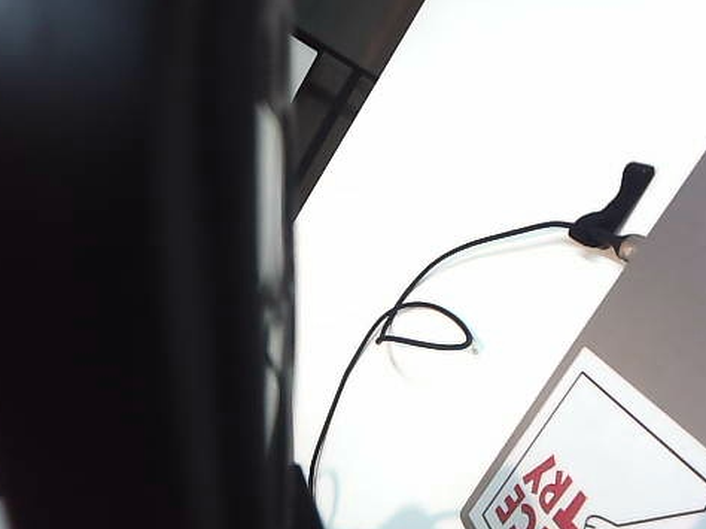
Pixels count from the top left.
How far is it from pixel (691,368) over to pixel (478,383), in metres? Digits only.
0.143

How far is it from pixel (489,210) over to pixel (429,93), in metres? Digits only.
0.223

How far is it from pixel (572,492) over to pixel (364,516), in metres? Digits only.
0.178

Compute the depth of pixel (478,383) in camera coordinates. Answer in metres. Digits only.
0.377

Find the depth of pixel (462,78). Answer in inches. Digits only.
22.8

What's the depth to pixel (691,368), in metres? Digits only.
0.245

